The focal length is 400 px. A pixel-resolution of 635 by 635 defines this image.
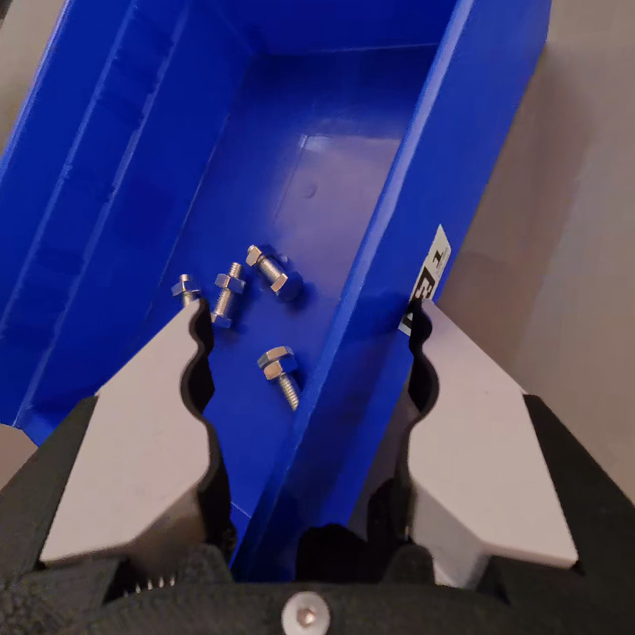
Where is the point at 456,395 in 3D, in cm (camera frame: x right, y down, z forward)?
(3.1, 1.8, 9.0)

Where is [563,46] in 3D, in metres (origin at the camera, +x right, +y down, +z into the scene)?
(0.108, -0.118, 0.187)

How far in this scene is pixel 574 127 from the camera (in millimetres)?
176

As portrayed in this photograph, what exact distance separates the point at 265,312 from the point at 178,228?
98mm

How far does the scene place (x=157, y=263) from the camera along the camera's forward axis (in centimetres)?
27.0

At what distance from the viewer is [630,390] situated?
14.4 centimetres

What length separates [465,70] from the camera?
117mm

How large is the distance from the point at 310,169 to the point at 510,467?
200 mm

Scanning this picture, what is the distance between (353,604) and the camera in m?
0.049

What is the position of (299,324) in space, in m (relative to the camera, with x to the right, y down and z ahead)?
(-0.010, 0.005, 0.214)

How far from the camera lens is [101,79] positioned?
0.721 feet

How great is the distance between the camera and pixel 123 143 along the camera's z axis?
0.236 metres

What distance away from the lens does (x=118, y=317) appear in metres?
0.259

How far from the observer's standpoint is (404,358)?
0.502ft

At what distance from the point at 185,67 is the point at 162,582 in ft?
0.898

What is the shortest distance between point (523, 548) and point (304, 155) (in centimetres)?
22.3
